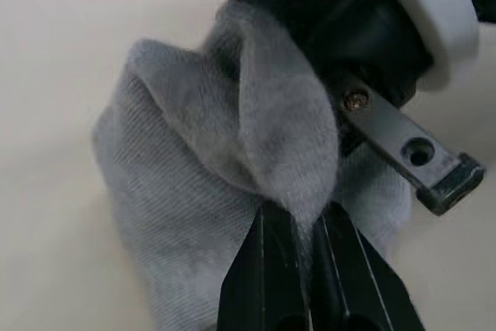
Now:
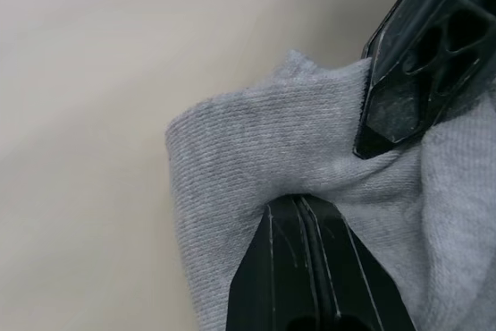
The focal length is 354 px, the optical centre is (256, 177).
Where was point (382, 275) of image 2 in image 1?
on the gripper
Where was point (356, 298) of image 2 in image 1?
on the gripper
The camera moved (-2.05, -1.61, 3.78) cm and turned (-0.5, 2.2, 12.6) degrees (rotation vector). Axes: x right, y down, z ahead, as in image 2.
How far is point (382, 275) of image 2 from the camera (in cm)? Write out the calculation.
Match in image 1: it moves with the camera, so can't triangulate
Estimated depth ≈ 6.4 cm
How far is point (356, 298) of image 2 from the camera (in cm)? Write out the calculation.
Match in image 1: it moves with the camera, so can't triangulate
Estimated depth ≈ 6.0 cm
